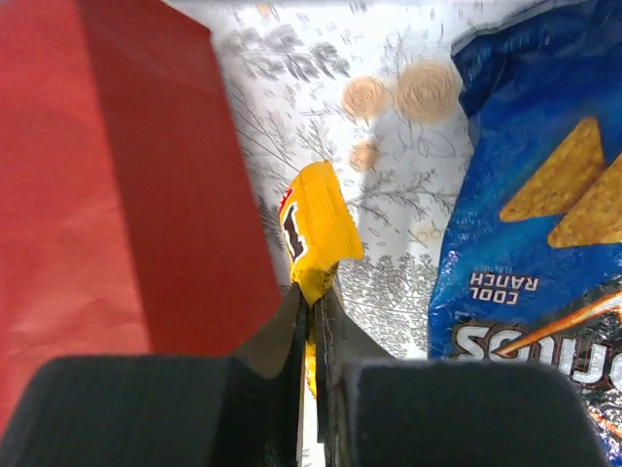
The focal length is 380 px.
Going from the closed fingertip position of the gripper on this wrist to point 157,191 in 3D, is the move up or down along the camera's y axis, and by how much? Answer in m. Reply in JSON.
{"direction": "up", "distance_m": 0.044}

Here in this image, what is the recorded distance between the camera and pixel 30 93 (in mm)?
187

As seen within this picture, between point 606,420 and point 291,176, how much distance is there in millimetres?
246

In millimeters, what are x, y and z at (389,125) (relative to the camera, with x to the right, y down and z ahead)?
(50, -76, 256)

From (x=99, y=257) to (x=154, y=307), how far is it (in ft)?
0.119

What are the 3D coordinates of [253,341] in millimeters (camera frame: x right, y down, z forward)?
(-14, 23, 85)

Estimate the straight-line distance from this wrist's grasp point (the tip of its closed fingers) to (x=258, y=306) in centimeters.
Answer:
12.5

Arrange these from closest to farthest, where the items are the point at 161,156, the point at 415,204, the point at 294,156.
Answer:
the point at 161,156
the point at 415,204
the point at 294,156

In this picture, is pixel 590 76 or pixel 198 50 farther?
pixel 198 50

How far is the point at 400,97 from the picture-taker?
250 millimetres

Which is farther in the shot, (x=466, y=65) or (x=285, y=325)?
(x=466, y=65)

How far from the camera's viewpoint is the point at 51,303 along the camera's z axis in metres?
0.186

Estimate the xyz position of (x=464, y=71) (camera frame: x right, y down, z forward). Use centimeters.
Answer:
(8.3, -9.2, 20.9)

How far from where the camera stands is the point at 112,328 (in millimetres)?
186

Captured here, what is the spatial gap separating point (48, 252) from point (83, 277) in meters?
0.022

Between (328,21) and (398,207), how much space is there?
13.8 centimetres

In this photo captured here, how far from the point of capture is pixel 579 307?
21.2 cm

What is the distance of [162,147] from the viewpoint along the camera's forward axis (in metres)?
0.217

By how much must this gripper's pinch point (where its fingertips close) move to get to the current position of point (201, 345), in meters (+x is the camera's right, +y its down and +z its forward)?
(-0.063, 0.043, 0.066)

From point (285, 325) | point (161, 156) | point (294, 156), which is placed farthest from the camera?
point (294, 156)

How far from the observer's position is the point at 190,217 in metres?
0.226

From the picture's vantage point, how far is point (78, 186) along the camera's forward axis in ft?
0.608

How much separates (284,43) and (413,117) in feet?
0.361

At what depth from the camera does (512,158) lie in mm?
202

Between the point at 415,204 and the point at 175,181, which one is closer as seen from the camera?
the point at 175,181

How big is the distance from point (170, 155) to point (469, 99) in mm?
175

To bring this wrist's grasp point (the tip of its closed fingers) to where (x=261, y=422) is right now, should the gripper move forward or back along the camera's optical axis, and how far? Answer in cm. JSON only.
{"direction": "back", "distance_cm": 10.5}
